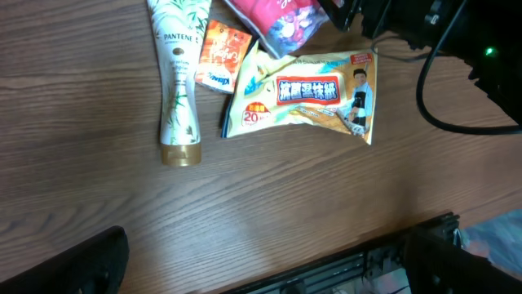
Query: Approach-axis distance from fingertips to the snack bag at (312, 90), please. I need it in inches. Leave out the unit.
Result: 10.9
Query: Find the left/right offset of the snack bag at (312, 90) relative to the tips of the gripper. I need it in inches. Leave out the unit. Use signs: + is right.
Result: 2.6
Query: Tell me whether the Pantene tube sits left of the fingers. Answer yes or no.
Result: yes
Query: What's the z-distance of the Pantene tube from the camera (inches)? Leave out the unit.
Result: 11.3
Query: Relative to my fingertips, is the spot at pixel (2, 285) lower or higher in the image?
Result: lower
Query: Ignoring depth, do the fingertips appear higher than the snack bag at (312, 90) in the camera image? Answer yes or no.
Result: no
